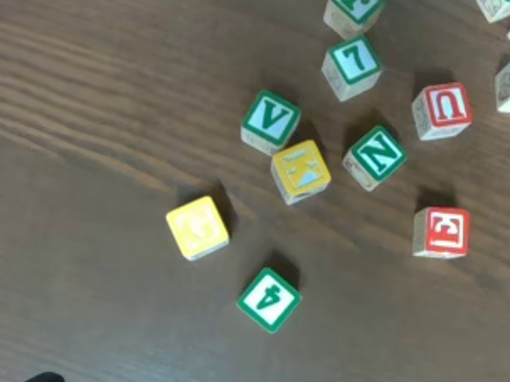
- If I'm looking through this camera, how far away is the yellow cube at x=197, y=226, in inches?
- 13.4 in
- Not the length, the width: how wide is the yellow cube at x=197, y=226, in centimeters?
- 3.0 cm
